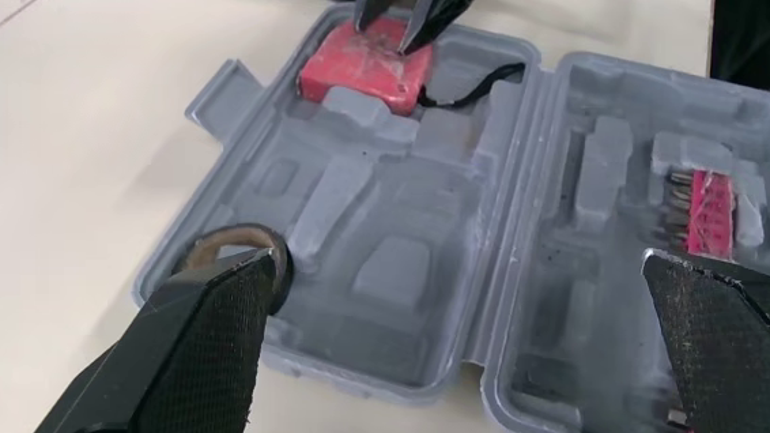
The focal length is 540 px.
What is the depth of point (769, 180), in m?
0.246
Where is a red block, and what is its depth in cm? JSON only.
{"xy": [363, 63], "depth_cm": 26.6}
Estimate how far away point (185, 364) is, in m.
0.066
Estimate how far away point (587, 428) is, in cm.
18.0
